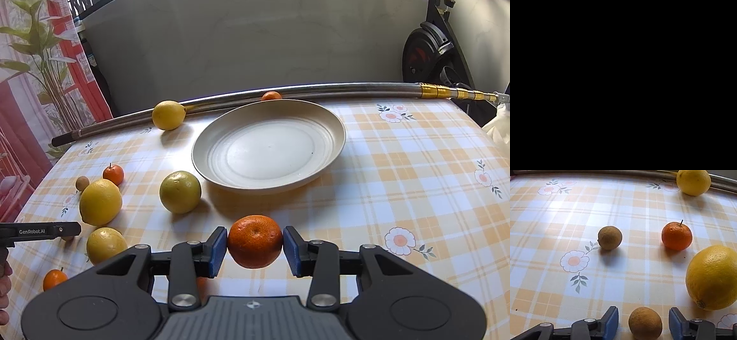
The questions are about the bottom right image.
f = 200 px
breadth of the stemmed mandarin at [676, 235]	3.5 cm
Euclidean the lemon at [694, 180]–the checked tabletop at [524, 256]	27.0 cm
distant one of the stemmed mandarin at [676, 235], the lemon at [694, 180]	The lemon
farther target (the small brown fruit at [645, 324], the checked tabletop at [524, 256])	The checked tabletop
